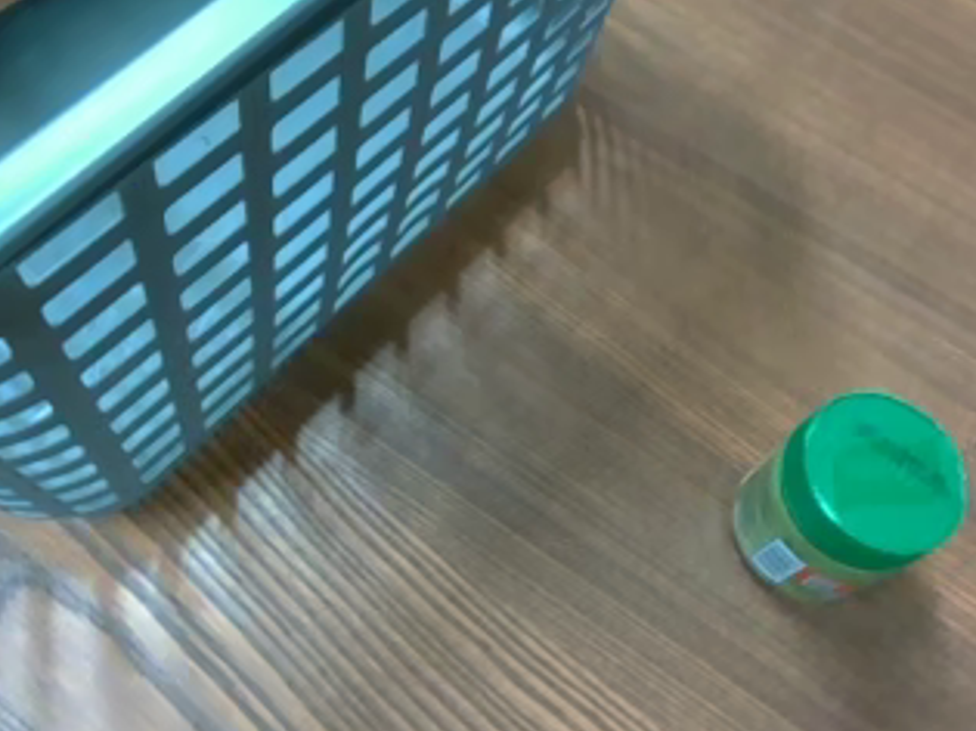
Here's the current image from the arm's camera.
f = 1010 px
A ruler laid along the jar would read about 9.7 centimeters.
Edge to edge, the jar spans 6.2 centimeters.
A string stretched from the grey basket at (29, 41) to the jar at (853, 500) would measure 44.5 centimeters.
